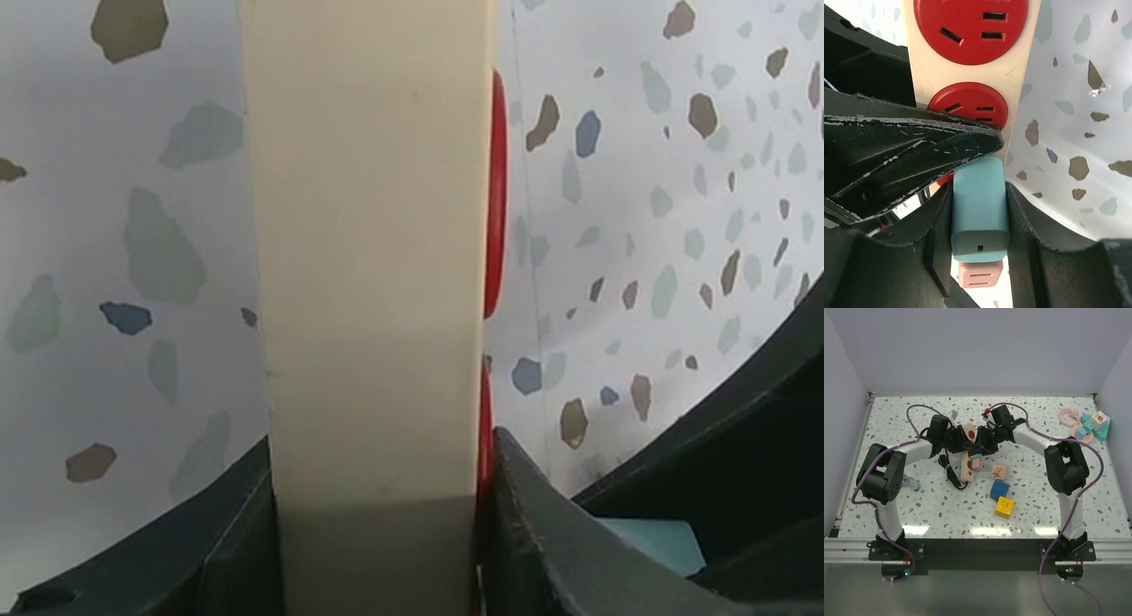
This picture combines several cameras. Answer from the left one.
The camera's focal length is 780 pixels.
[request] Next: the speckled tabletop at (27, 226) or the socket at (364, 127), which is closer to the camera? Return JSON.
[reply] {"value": "socket"}
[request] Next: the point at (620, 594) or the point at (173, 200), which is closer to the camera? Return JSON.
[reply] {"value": "point at (620, 594)"}
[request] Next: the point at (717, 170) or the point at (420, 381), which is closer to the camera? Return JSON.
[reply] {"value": "point at (420, 381)"}
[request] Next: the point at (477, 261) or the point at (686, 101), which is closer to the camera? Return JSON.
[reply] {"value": "point at (477, 261)"}
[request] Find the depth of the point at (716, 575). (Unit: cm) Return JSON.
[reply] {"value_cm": 12.4}
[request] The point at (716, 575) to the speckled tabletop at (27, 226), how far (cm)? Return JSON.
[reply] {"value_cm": 13.9}
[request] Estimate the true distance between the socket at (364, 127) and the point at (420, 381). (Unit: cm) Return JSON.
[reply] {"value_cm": 3.3}
